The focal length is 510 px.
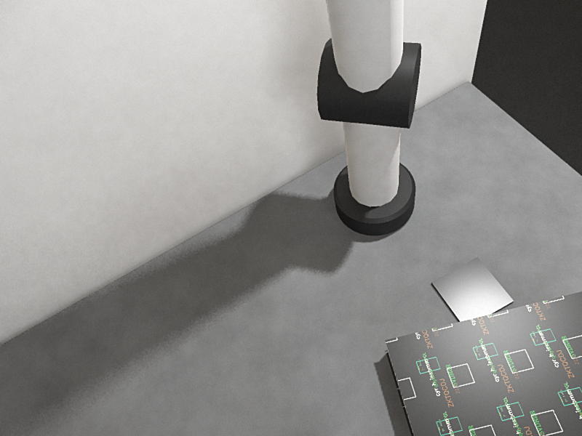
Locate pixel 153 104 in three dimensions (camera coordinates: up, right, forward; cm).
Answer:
(10.0, -12.0, 44.4)

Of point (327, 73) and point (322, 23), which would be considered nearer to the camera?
point (327, 73)

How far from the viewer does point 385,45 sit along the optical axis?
35.7 centimetres

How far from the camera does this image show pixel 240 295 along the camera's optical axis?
1.815 feet

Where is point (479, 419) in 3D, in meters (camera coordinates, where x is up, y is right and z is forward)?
(-0.169, 0.158, 0.423)

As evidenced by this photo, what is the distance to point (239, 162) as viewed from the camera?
557 mm

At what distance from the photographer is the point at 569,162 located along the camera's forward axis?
4.182 ft

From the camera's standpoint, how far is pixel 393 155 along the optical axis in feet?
1.57

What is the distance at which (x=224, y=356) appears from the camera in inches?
20.50

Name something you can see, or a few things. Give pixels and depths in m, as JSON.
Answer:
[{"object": "tile", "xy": [471, 291], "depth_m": 0.510}]

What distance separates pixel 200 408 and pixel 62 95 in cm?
31.3

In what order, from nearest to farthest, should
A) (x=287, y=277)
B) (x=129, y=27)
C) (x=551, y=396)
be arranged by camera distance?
1. (x=129, y=27)
2. (x=551, y=396)
3. (x=287, y=277)

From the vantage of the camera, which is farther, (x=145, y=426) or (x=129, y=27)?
(x=145, y=426)

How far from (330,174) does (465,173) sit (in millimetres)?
157

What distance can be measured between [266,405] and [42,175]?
0.29m

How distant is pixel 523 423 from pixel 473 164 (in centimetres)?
29.1

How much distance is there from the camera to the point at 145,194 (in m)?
0.52

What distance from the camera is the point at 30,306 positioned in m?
0.56
